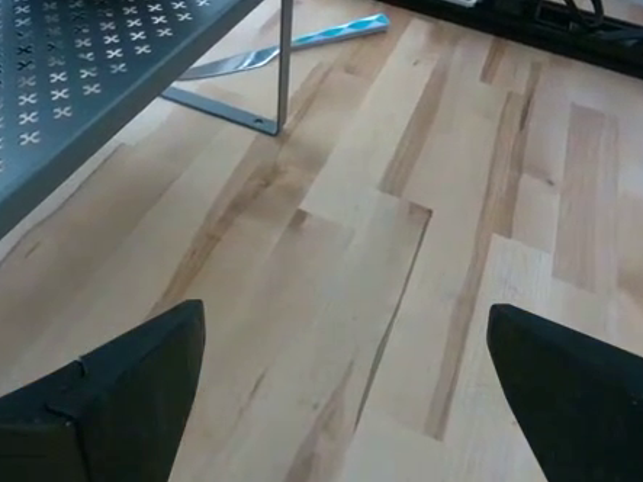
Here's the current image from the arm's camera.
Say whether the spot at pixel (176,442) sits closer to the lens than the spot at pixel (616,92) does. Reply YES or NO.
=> YES
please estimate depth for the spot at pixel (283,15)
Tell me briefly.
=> 11.5 inches or so.
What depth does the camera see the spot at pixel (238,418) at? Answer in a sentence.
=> The depth is 9.4 inches.
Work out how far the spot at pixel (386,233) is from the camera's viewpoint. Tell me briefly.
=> 12.7 inches, roughly.
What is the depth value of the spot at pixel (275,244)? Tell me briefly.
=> Depth: 12.1 inches.
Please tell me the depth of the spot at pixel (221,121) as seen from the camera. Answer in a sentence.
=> The spot at pixel (221,121) sits about 14.7 inches away.
